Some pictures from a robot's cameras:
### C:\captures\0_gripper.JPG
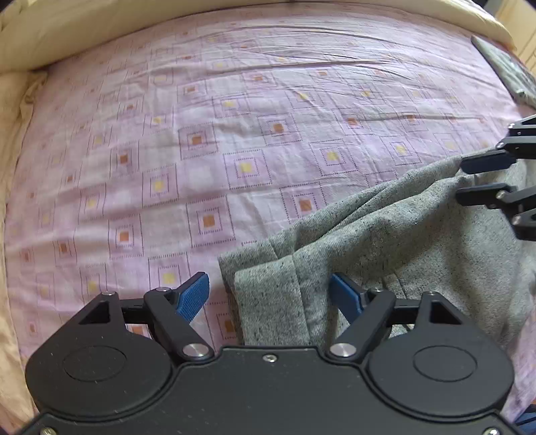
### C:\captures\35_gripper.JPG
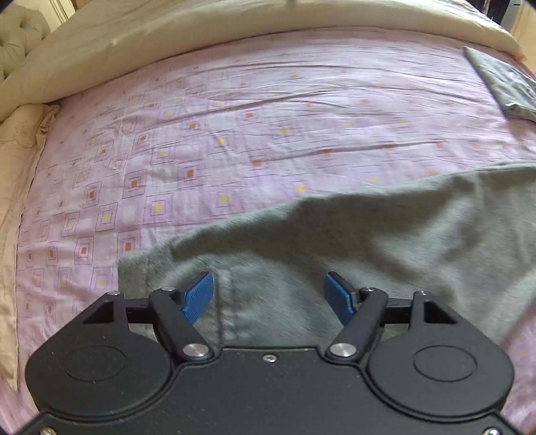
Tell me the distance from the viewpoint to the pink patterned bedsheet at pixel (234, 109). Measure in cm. 33.3 centimeters
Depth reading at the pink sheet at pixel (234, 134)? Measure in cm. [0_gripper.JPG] 23.8 centimeters
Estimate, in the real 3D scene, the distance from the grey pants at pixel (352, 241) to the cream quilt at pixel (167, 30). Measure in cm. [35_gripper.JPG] 55.3 centimeters
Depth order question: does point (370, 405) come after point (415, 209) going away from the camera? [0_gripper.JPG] nope
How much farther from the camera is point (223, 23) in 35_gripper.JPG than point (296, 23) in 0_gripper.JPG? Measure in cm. 7.4 centimeters
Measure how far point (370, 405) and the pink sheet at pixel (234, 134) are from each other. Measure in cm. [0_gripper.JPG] 24.2 centimeters
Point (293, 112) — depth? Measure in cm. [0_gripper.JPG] 25.0 centimeters
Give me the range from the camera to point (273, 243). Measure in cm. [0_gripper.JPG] 16.5 centimeters
